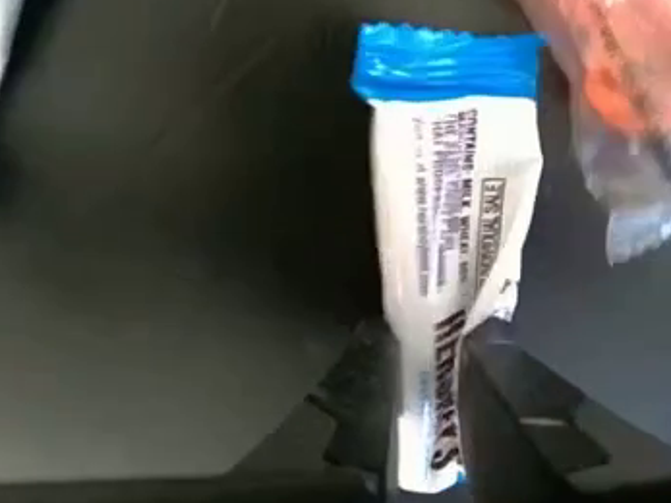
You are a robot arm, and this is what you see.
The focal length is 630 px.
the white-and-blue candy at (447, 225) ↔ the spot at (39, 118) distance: 6.7 cm
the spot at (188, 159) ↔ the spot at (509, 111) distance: 5.2 cm
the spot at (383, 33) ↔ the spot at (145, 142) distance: 4.2 cm
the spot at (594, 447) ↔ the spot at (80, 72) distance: 9.0 cm
